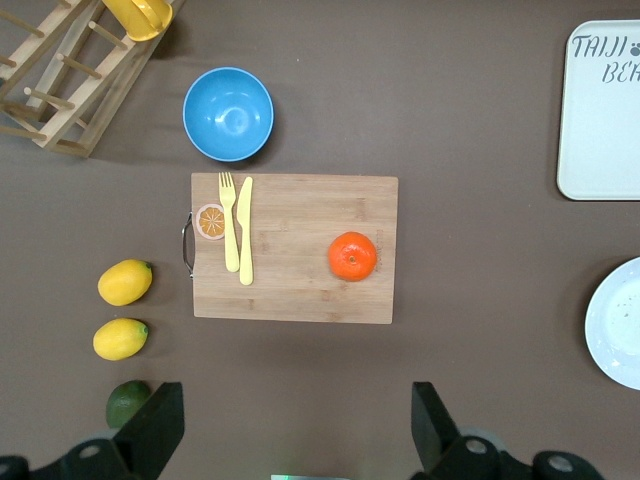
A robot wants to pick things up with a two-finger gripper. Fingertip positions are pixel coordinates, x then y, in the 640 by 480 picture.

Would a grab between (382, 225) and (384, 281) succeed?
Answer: No

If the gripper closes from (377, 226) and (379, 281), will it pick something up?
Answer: No

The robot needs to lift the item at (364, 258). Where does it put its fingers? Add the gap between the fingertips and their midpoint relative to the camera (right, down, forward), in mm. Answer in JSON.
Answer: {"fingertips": [[323, 264], [380, 247]], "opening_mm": 90, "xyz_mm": [44, 18, 594]}

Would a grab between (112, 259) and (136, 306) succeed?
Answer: Yes

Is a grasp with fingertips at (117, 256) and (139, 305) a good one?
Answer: Yes

